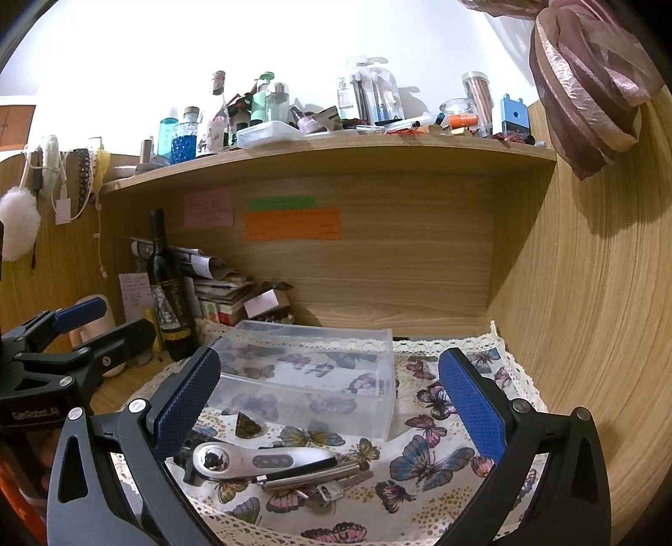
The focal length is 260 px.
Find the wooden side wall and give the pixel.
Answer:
(588, 315)

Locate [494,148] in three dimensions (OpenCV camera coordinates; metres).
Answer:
(0.193, -0.151, 0.230)

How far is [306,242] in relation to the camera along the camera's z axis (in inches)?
20.69

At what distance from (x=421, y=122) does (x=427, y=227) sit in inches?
9.84

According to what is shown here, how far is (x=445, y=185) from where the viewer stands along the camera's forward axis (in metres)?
0.443

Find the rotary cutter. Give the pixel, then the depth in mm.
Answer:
(252, 456), 217 mm

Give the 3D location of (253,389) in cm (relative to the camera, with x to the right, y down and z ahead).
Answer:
(-9.0, 13.2, 27.9)

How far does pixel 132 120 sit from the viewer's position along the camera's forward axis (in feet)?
1.794

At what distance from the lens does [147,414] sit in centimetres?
5.9

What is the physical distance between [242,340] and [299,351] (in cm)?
10.8

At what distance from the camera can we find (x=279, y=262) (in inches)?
21.55

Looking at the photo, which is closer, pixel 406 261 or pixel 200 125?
pixel 200 125

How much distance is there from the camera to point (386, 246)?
49.9 centimetres

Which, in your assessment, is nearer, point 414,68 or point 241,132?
point 241,132

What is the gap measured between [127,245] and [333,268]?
1.536ft

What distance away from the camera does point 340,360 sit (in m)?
0.441

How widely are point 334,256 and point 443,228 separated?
226mm

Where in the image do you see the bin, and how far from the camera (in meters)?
[311, 378], 0.395 meters

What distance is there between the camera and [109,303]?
1.291 ft
